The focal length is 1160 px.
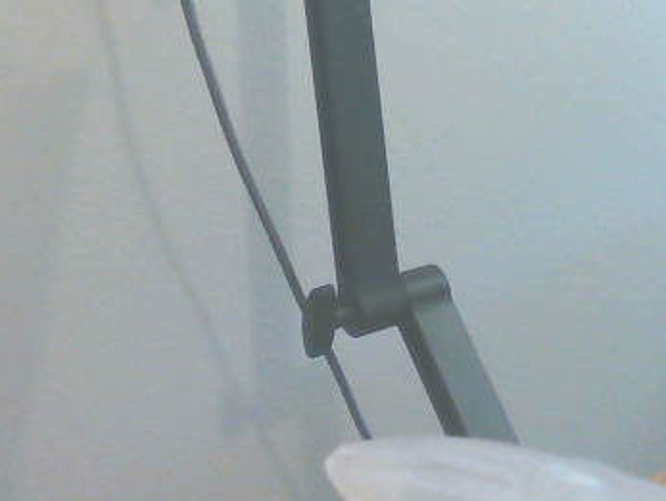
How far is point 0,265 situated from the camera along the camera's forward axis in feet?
2.012

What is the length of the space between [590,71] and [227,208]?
27.9cm

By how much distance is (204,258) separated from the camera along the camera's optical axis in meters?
0.676

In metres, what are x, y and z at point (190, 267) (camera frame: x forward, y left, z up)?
(0.673, 0.082, -0.010)

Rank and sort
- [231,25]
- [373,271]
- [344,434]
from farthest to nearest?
[344,434], [231,25], [373,271]

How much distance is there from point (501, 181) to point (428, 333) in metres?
0.247

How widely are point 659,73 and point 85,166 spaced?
1.384 feet

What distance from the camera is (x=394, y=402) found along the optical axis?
778 millimetres

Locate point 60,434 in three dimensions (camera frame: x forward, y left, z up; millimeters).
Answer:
(666, 153, -103)

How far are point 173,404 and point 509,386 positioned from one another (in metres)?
0.265

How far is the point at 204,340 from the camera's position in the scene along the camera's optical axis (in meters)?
0.695

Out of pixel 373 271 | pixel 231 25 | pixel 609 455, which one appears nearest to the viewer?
pixel 373 271

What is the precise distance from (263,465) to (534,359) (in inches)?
8.70

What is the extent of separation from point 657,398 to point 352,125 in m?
0.509

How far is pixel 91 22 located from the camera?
59.3 cm

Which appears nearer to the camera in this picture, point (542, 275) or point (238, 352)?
point (238, 352)

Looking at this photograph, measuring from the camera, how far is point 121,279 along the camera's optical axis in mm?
653

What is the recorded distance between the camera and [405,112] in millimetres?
715

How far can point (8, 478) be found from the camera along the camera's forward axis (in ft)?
2.158

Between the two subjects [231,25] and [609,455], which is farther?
[609,455]

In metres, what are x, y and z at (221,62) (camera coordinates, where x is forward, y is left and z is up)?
(0.641, 0.062, 0.105)

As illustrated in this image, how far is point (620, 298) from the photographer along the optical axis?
0.875 m

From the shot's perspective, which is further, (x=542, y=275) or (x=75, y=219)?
(x=542, y=275)
